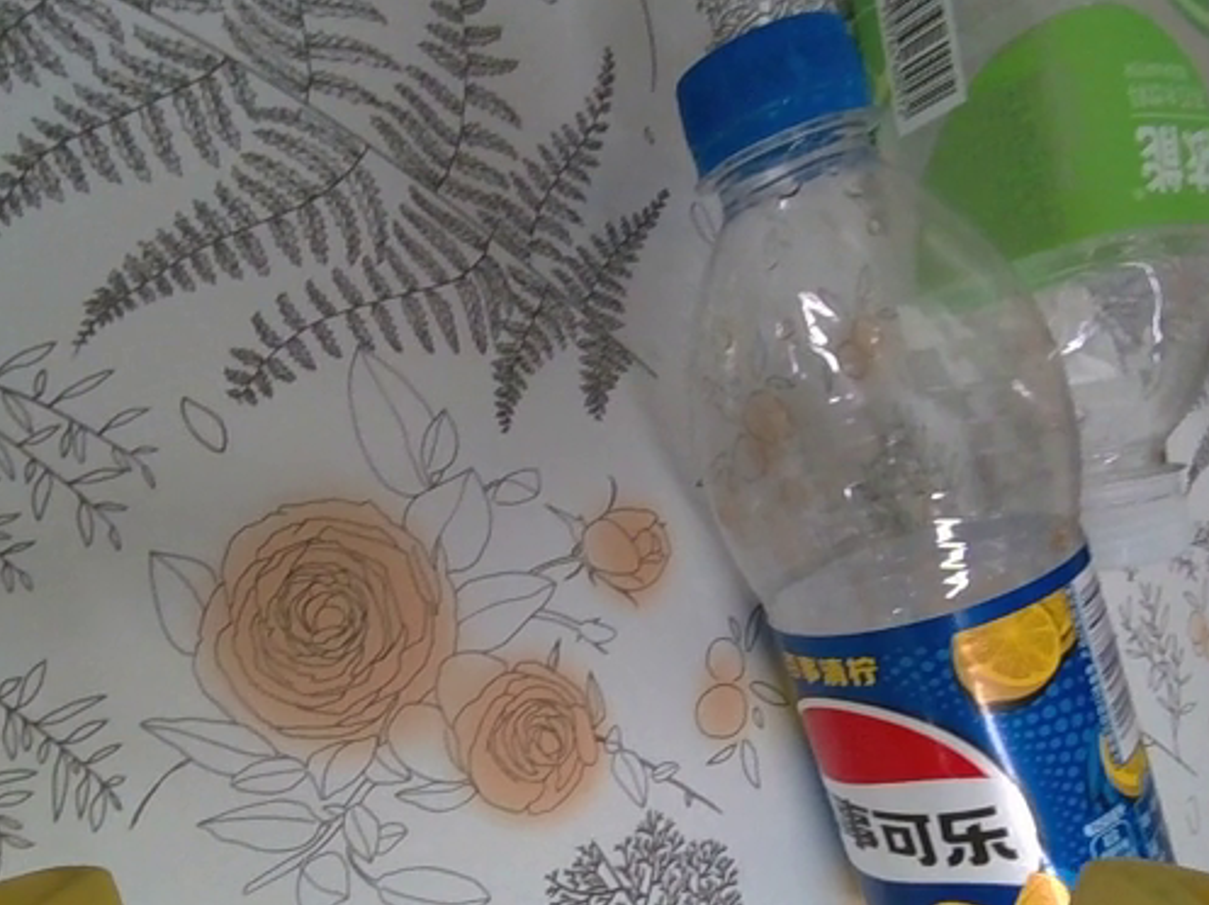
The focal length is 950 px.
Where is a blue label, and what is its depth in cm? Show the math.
Position in the image: (976, 740)
Edge pixels: (849, 853), (1146, 770)
Size in pixels = √((1146 - 849)² + (853 - 770)²) = 308 px
Physical size ≈ 5.2 cm
Distance = focal length × physical size / size in pixels = 950 × 5.2 / 308 = 16.0 cm
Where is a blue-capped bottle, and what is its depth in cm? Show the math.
Position in the image: (886, 426)
Edge pixels: (772, 619), (1085, 547)
Size in pixels = √((1085 - 772)² + (619 - 547)²) = 321 px
Physical size ≈ 5.2 cm
Distance = focal length × physical size / size in pixels = 950 × 5.2 / 321 = 15.4 cm
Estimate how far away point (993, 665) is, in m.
0.147
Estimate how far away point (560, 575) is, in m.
0.173
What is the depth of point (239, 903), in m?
0.143
